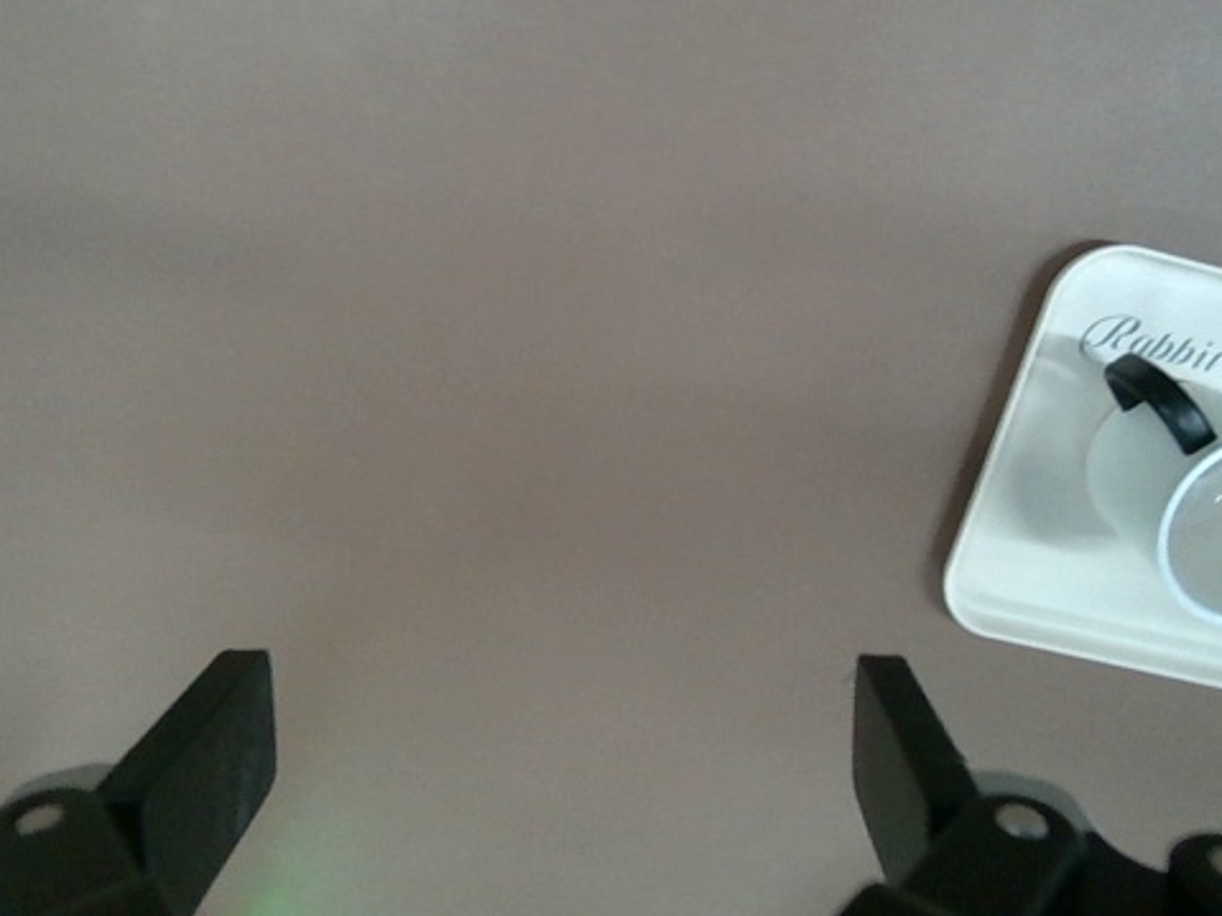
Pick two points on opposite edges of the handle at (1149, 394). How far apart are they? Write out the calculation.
Physical size ≈ 5.5 cm
Edges: (1108, 365), (1214, 440)
Size in the image = √((1214 − 1108)² + (440 − 365)²) = 130 px
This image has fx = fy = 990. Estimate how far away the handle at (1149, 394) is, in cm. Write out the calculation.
Distance = focal length × physical size ÷ size in the image = 990 × 5.5 ÷ 130 = 41.9 cm
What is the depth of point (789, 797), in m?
0.57
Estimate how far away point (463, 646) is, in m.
0.55
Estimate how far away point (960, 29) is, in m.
0.46
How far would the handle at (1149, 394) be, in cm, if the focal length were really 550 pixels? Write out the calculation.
Distance = focal length × physical size ÷ size in the image = 550 × 5.5 ÷ 130 = 23.3 cm
